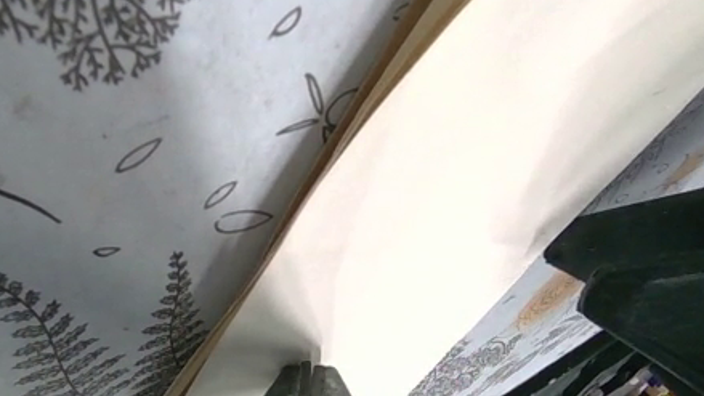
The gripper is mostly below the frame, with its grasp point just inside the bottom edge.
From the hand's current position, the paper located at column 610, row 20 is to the right.
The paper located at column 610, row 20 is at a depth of eleven centimetres.
